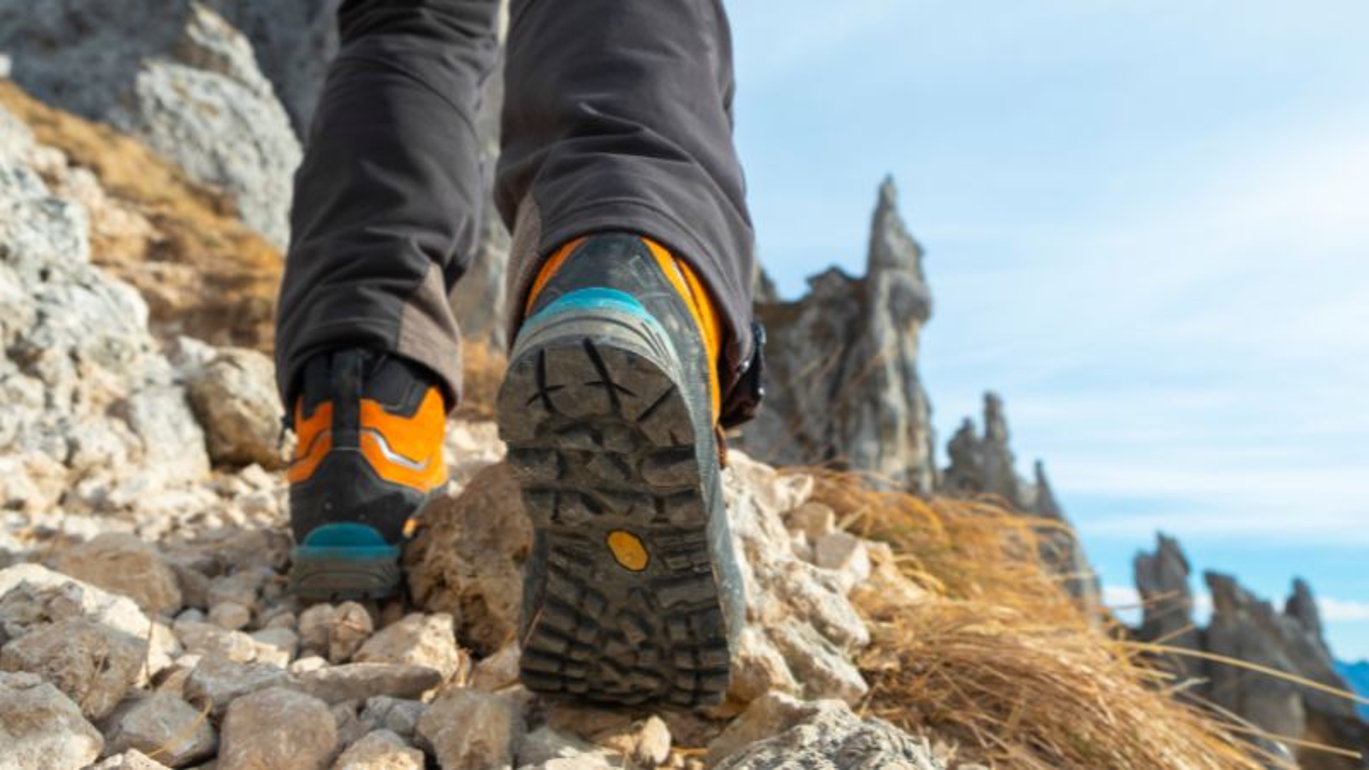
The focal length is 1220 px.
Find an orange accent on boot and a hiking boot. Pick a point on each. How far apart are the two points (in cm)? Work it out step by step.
Orange accent on boot: pixel (697, 312), depth ≈ 67.4 cm
Hiking boot: pixel (622, 478), depth ≈ 63.2 cm
Offset across the image ≈ 9.7 cm
Depth offset = 67.4 - 63.2 = 4.2 cm
Total distance = √(offset across the image² + depth offset²) = √(9.7² + 4.2²) = 10.6 cm
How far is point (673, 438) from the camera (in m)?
0.619
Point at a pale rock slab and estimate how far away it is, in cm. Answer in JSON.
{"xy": [368, 681], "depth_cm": 74.2}
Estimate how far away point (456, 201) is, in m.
1.018
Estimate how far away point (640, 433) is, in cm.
61.8
